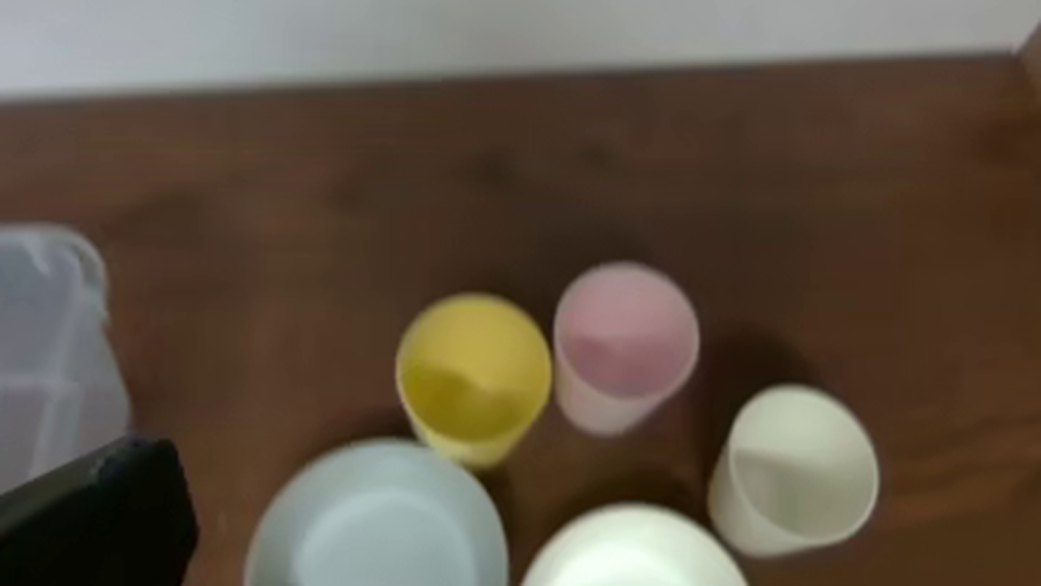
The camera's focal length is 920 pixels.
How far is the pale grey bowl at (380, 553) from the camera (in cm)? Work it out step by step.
Real span ≈ 12.2 cm
Opposite edges: (247, 567), (507, 567)
Span in the image = 507 - 247 = 260 px
Depth = focal length × real span / span in the image = 920 × 12.2 / 260 = 43.2 cm
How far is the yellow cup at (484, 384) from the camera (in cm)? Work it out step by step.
Real span ≈ 7.8 cm
Opposite edges: (406, 332), (535, 418)
Span in the image = √((535 - 406)² + (418 - 332)²) = 155 px
Depth = focal length × real span / span in the image = 920 × 7.8 / 155 = 46.3 cm
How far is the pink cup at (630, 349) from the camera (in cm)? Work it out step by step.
Real span ≈ 7.5 cm
Opposite edges: (555, 349), (697, 349)
Span in the image = 697 - 555 = 142 px
Depth = focal length × real span / span in the image = 920 × 7.5 / 142 = 48.6 cm
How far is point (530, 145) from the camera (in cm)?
63.4
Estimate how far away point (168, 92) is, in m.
0.605
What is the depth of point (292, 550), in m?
0.457
